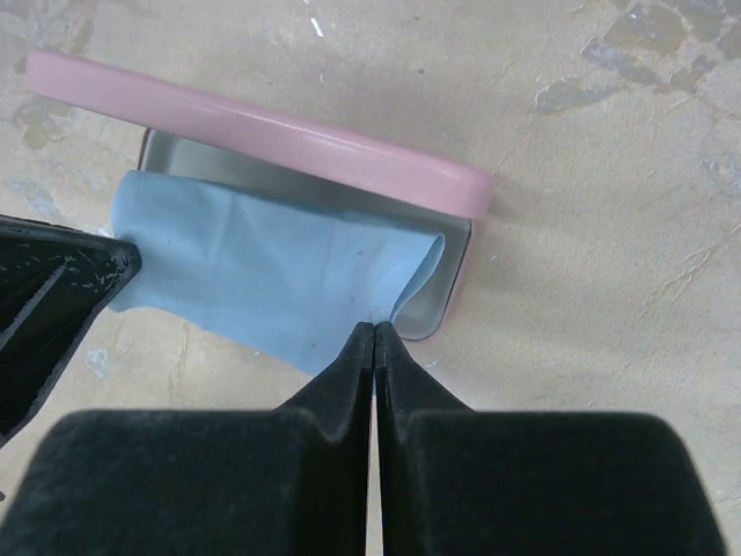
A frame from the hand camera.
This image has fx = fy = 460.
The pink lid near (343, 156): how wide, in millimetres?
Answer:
~14mm
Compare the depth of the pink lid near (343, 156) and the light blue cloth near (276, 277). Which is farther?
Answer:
the light blue cloth
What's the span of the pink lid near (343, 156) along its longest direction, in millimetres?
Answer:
~155mm
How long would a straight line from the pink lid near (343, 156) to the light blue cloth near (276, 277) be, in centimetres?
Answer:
~5.9cm
